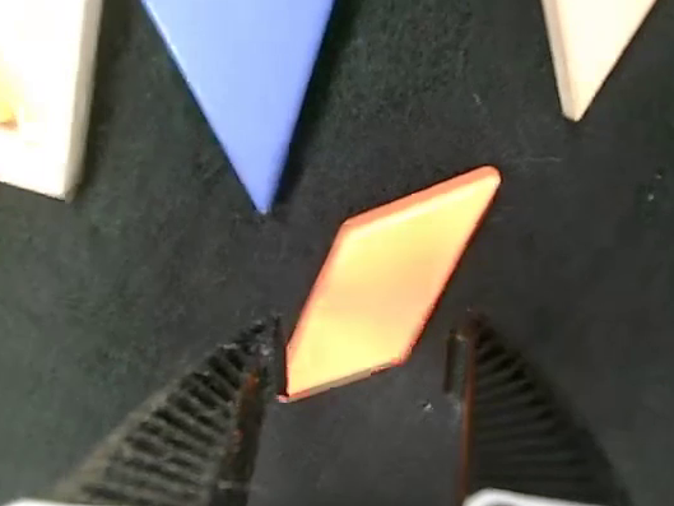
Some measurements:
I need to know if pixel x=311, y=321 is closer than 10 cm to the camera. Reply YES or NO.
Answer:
NO.
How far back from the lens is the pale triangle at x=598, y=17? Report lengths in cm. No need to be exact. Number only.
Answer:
11
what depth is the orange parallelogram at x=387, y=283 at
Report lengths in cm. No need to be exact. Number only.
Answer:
13
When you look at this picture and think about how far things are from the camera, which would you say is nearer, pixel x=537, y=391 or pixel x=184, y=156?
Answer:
pixel x=537, y=391
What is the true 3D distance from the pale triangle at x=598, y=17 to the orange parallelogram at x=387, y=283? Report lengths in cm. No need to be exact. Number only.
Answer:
7
